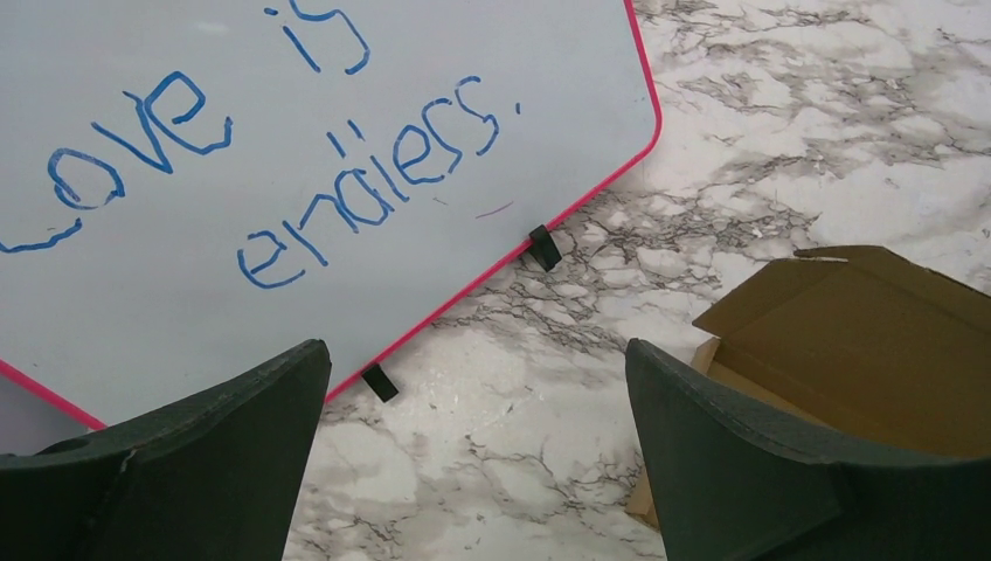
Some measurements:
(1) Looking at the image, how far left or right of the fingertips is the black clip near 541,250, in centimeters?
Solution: Close to 3.9 centimeters to the right.
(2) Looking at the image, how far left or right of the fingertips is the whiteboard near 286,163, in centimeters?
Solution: Close to 10.8 centimeters to the left.
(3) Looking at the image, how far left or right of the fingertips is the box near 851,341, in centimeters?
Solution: Close to 19.1 centimeters to the right.
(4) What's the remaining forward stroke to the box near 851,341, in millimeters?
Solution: Something like 63 millimeters.
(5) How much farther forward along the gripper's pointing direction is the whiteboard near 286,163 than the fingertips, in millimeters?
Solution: Around 149 millimeters to go.
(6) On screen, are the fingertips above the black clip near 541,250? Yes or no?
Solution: No.
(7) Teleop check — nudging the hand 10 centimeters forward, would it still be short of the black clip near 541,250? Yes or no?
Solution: Yes
